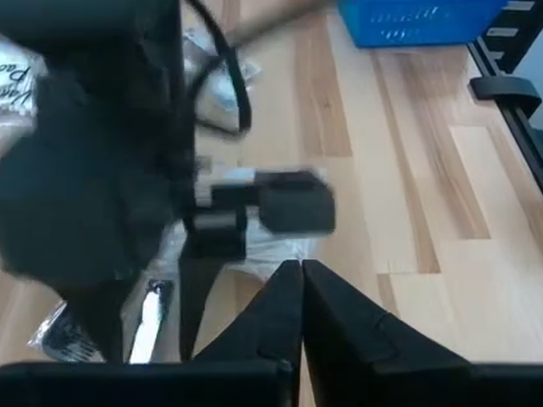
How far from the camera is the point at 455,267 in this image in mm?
272

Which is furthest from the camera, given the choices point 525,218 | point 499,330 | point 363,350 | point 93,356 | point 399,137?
point 399,137

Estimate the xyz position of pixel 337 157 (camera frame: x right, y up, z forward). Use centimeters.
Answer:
(5.2, 3.6, 32.3)

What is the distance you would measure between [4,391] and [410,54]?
0.440 metres

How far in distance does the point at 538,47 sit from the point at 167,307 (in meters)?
2.354

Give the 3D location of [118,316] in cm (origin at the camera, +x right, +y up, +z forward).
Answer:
(-7.7, -5.7, 20.8)

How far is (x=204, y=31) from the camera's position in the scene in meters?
0.408

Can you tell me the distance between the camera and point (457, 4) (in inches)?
14.85

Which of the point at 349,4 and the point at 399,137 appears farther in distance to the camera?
the point at 349,4

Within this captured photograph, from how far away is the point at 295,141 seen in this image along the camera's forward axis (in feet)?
1.082

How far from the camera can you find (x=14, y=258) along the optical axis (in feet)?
0.392

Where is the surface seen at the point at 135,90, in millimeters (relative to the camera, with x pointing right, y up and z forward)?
(-48, 39, 144)

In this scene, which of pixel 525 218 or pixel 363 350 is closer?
pixel 363 350

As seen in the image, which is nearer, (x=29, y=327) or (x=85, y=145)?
(x=85, y=145)

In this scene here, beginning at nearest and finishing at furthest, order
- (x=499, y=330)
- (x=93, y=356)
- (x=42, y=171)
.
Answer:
(x=42, y=171), (x=93, y=356), (x=499, y=330)

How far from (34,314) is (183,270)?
113 mm

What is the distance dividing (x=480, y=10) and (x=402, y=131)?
0.506 feet

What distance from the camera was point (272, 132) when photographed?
0.334m

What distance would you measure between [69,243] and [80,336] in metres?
0.136

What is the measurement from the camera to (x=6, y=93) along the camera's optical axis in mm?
325

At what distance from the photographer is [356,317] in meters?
0.072

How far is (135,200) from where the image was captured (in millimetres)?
121

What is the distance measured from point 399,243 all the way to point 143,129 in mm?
200
